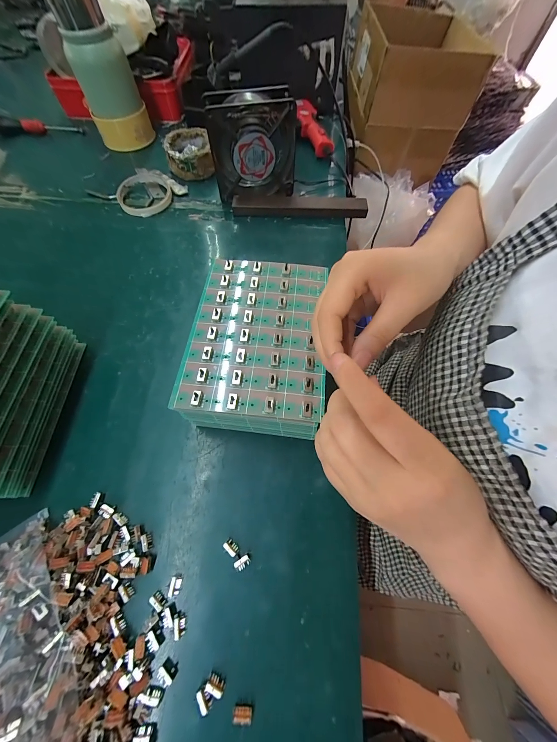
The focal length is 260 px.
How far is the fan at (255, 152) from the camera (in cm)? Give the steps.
Edge pixels: (230, 90), (230, 205)
True size parallel to the image plane ≈ 17.1 cm
Size in the image = 205 - 90 = 115 px
Distance = focal length · true size / size in the image = 260 · 17.1 / 115 = 38.7 cm
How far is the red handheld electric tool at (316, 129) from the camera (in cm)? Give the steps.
Edge pixels: (297, 100), (326, 157)
True size parallel to the image plane ≈ 12.0 cm
Size in the image = √((326 - 297)² + (157 - 100)²) = 64 px
Distance = focal length · true size / size in the image = 260 · 12.0 / 64 = 48.8 cm
